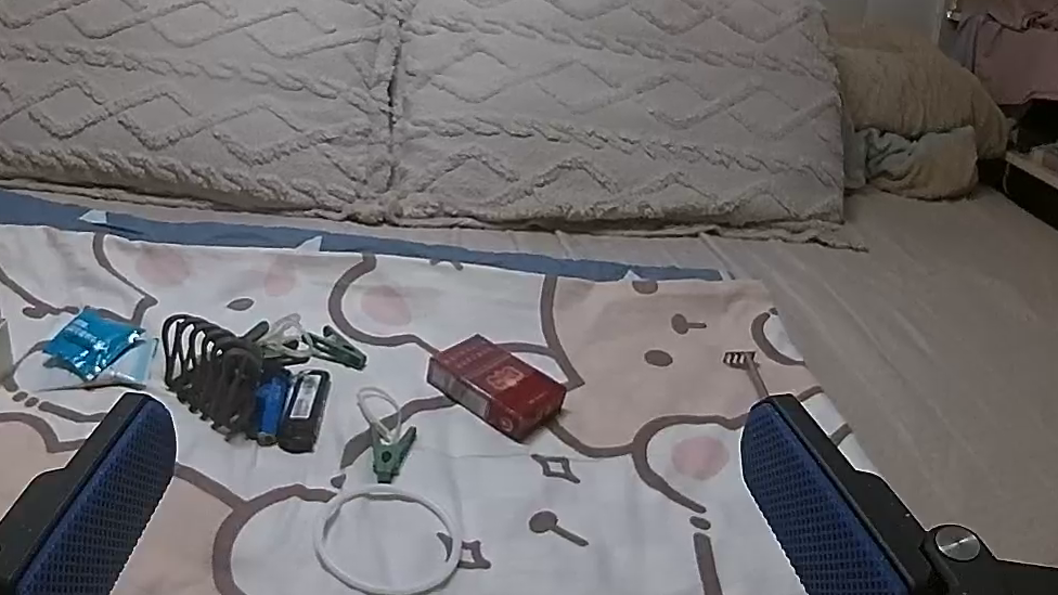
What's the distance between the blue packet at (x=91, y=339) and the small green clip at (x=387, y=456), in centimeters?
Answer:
About 24.8 centimeters.
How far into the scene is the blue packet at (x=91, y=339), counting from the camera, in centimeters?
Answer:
About 45.3 centimeters.
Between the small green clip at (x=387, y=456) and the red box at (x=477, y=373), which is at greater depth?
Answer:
The red box.
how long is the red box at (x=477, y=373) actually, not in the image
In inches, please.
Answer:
About 3.7 inches.
